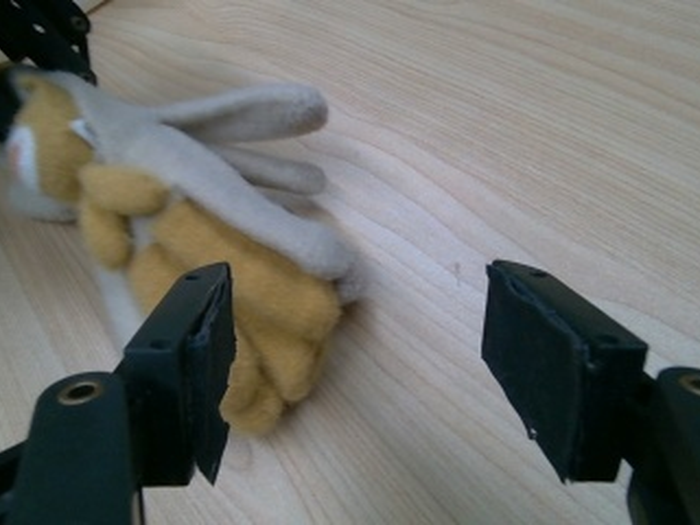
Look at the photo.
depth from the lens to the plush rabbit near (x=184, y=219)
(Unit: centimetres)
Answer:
15.7
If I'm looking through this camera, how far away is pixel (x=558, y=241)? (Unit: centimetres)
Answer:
18.2
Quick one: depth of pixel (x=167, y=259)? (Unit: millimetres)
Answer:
159
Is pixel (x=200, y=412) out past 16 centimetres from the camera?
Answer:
No.
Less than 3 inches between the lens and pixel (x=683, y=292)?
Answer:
No.
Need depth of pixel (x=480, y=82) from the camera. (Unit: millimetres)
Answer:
234
